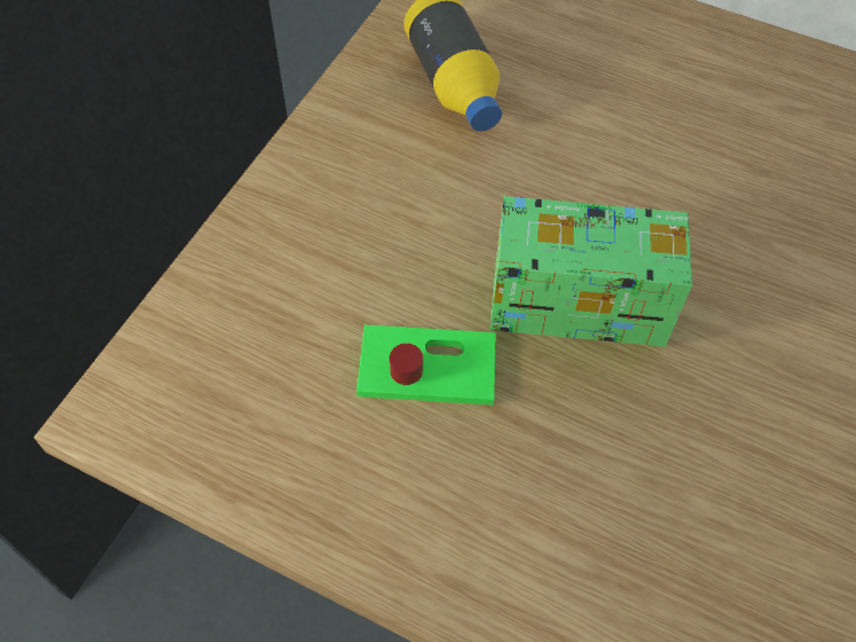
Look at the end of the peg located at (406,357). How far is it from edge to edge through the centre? 2.6 centimetres.
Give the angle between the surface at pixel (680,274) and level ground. 0 deg.
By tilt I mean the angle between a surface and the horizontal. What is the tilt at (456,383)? 0 deg.
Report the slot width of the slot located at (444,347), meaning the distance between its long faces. 1.4 centimetres.
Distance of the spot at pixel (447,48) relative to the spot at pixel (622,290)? 30.1 centimetres.
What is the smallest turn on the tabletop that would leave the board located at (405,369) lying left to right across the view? 4 deg.
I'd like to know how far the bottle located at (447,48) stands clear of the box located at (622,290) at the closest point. 13.2 centimetres.
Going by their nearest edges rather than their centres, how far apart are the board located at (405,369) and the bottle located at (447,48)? 20.5 centimetres.
